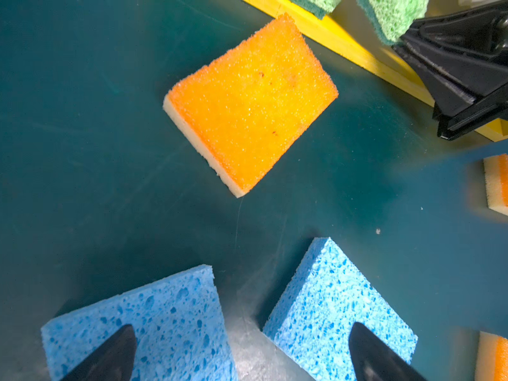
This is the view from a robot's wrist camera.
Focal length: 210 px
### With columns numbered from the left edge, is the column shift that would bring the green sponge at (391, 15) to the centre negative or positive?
negative

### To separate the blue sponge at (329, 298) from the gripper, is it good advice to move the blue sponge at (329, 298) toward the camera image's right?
yes

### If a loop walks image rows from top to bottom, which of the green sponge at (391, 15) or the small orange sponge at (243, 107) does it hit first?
the green sponge

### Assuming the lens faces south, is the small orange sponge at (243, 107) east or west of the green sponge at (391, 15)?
east

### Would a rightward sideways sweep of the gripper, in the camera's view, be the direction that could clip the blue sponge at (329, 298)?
yes

